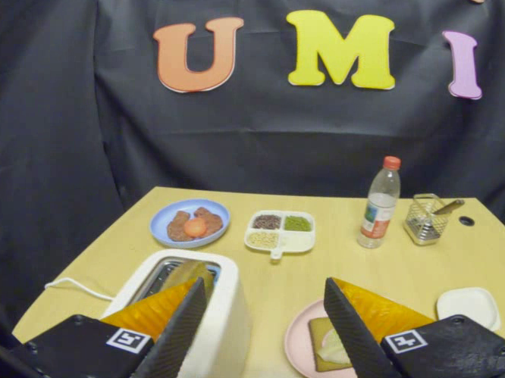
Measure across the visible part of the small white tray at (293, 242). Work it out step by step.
Physical span: about 15.7 cm
Opposite edges: (245, 233), (315, 237)
Span in pixels = sqrt((315 - 245)^2 + (237 - 233)^2) = 70 px
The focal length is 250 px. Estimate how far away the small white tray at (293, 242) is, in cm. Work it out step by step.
Depth = focal length * physical span / span in pixels = 250 * 15.7 / 70 = 56.1 cm
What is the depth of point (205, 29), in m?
0.650
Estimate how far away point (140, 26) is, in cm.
60.6
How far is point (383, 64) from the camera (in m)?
0.675
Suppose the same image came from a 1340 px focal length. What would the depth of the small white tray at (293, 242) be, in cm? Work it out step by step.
Depth = focal length * physical span / span in pixels = 1340 * 15.7 / 70 = 300.5 cm
